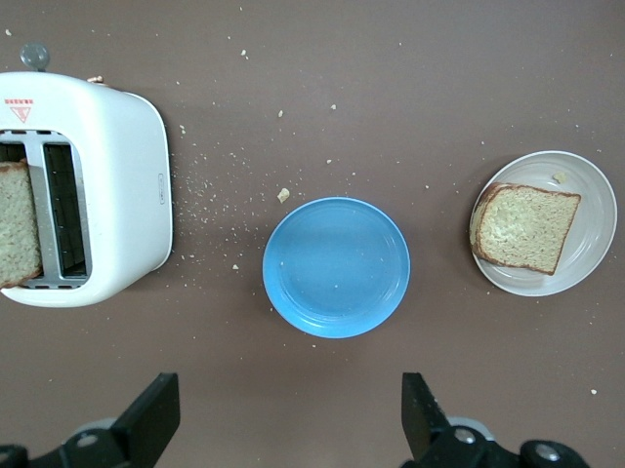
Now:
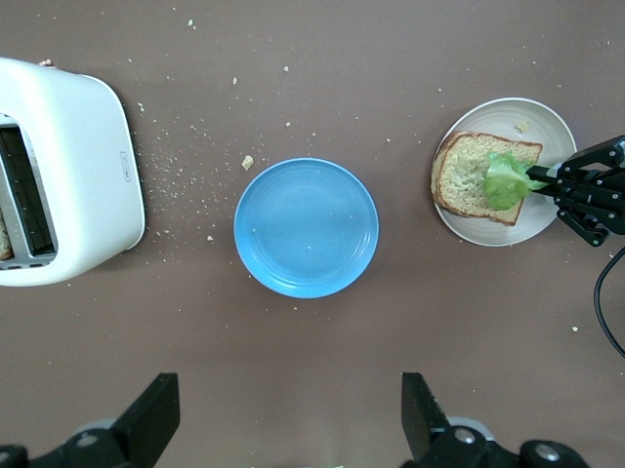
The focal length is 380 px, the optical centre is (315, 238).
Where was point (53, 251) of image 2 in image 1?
[84, 273]
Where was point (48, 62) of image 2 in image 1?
[99, 79]
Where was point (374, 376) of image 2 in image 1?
[386, 423]
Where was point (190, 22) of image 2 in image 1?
[243, 52]
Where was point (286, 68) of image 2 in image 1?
[333, 106]
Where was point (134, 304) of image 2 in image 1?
[148, 327]
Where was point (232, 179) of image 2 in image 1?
[266, 210]
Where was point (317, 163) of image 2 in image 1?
[355, 203]
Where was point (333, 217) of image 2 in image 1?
[363, 258]
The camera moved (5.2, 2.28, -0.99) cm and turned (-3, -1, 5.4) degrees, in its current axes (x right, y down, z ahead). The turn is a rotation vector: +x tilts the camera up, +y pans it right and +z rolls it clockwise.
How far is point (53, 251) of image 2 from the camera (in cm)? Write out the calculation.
Match in image 1: (84, 273)
Lens distortion: small
Without the rotation = (84, 273) rotated by (3, 1, -5.4) degrees = (97, 274)
Parallax in x = 97 - 53 = 44 px
Pixels from centre = 97 - 315 = -218 px
Depth = (focal length * move right - pixels from centre * move ahead) / parallax = (380 * 5.2 - (-218) * (-0.99)) / 44 = (1976 - 215.82) / 44 = 1760.18 / 44 = 40.0 cm
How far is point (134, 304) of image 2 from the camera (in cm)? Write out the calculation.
Match in image 1: (148, 327)
Lens distortion: small
Without the rotation = (148, 327) rotated by (3, 1, -5.4) degrees = (166, 320)
Parallax in x = 166 - 134 = 32 px
Pixels from centre = 166 - 315 = -149 px
Depth = (focal length * move right - pixels from centre * move ahead) / parallax = (380 * 5.2 - (-149) * (-0.99)) / 32 = (1976 - 147.51) / 32 = 1828.49 / 32 = 57.1 cm
